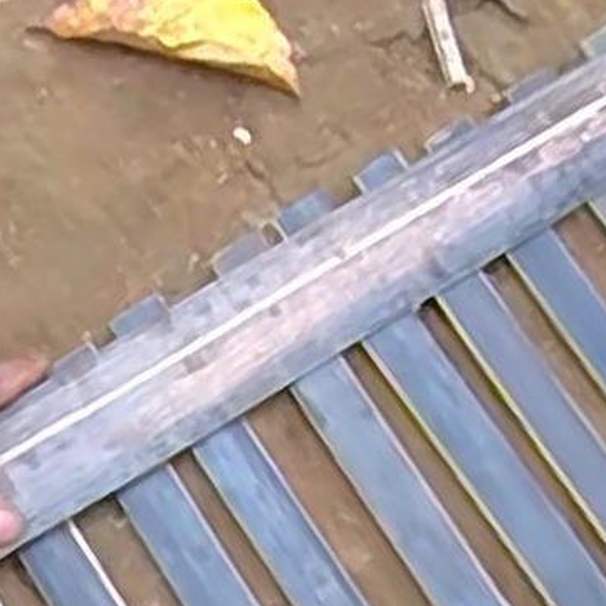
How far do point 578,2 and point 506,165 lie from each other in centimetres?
9.9

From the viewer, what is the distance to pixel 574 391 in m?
0.558

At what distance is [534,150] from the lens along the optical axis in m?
0.560

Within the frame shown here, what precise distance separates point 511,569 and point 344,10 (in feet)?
0.815

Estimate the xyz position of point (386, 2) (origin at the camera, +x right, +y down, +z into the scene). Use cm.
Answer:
(3.6, -13.1, 59.8)

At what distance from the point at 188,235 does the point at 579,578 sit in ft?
0.686

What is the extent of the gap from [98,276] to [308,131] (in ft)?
0.363

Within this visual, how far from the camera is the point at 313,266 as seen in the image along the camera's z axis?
0.537 meters

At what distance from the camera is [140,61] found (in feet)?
1.904

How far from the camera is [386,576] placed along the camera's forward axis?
1.755 feet

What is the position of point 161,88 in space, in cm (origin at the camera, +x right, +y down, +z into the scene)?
(-6.1, -9.3, 57.9)

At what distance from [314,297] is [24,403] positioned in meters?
0.122

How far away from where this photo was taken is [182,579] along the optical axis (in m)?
0.513

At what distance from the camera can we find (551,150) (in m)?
0.560

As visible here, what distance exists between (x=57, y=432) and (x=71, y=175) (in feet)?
0.385

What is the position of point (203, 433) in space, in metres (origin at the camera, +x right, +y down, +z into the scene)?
(-0.039, 0.052, 0.523)

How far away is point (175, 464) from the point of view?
0.527 m

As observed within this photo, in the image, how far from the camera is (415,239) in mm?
543
